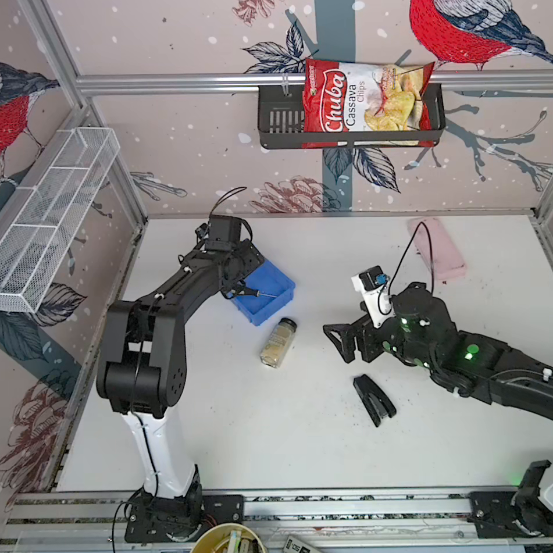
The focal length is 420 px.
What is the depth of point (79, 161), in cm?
92.0
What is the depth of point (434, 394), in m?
0.899
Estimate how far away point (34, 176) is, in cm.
80.8
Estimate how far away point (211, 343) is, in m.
0.983
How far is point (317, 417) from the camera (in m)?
0.868
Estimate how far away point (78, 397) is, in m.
0.952
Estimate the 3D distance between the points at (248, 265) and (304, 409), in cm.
32.3
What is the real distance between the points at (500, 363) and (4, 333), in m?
0.831
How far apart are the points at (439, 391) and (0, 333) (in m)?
0.848
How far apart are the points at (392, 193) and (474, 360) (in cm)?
73.9
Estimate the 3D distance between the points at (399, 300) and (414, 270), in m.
0.533
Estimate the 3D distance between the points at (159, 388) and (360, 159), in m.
0.818
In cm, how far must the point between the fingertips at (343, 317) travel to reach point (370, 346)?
10.7
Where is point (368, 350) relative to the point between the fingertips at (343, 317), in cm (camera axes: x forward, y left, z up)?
-9.6, -3.6, -3.9
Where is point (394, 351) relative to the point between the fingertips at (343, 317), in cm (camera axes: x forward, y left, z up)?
-11.6, -7.3, -3.5
